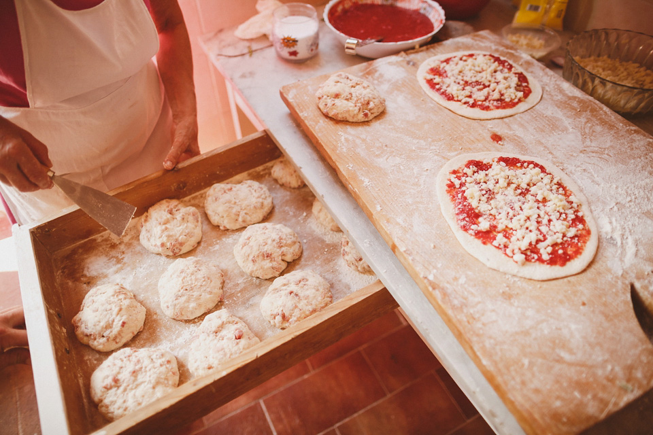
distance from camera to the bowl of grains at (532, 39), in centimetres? 89.4 centimetres
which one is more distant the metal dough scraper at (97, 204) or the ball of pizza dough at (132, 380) the metal dough scraper
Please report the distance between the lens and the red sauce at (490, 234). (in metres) 0.569 metres
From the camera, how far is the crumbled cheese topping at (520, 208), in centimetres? 59.6 centimetres
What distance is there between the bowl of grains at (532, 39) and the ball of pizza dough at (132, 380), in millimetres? 921 millimetres
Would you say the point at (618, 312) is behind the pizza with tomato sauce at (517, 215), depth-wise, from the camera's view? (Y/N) N
